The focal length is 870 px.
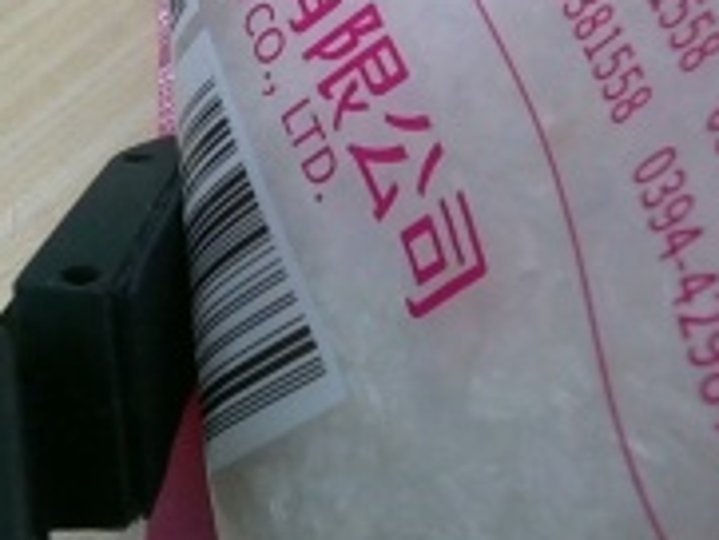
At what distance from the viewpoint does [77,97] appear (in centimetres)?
13.1

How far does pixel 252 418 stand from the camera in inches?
3.03

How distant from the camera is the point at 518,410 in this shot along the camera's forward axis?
0.062m

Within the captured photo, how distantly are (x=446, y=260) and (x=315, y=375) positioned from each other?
0.015 meters

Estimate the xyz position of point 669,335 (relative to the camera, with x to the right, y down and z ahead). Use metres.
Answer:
(0.020, 0.004, 0.056)

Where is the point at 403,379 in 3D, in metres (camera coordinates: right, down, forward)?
(0.003, 0.008, 0.069)

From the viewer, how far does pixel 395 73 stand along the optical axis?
7.2cm

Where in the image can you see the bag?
(653, 125)

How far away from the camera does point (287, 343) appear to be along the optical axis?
0.247 ft

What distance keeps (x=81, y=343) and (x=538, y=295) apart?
0.042m

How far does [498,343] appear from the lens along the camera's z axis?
6.4 centimetres

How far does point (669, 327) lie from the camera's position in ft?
0.183

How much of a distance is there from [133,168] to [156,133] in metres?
0.031

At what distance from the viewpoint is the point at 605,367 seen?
2.29 inches
